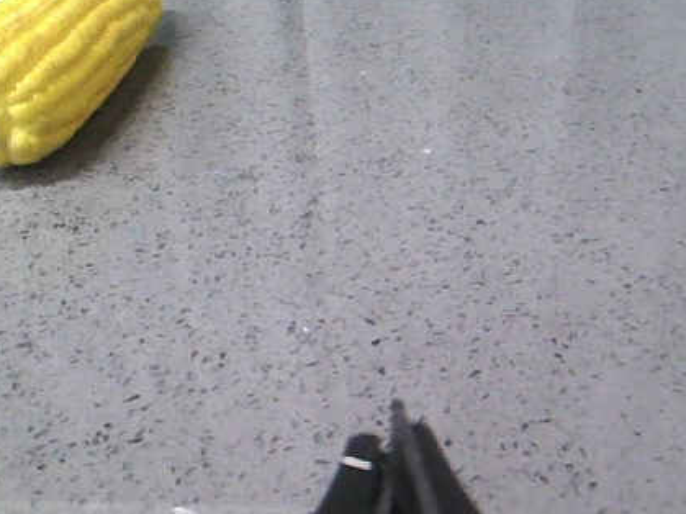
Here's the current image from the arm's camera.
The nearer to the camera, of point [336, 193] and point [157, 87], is point [336, 193].
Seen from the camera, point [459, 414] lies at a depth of 0.19 meters.
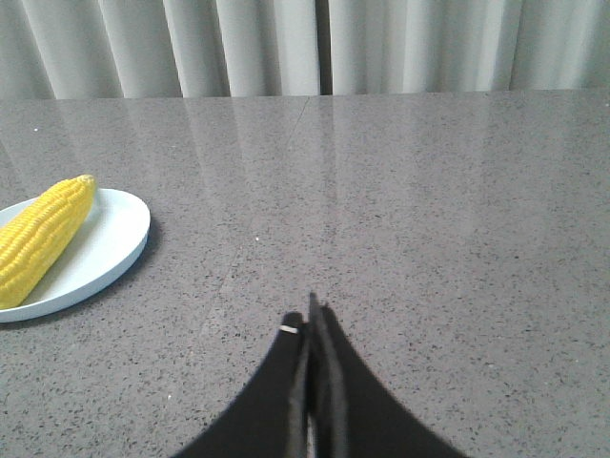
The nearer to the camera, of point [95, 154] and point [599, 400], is point [599, 400].
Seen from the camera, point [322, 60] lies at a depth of 0.76 meters.
